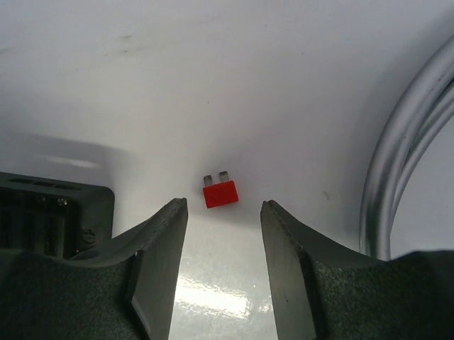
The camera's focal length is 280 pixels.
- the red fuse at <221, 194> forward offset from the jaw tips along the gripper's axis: 1 centimeter.
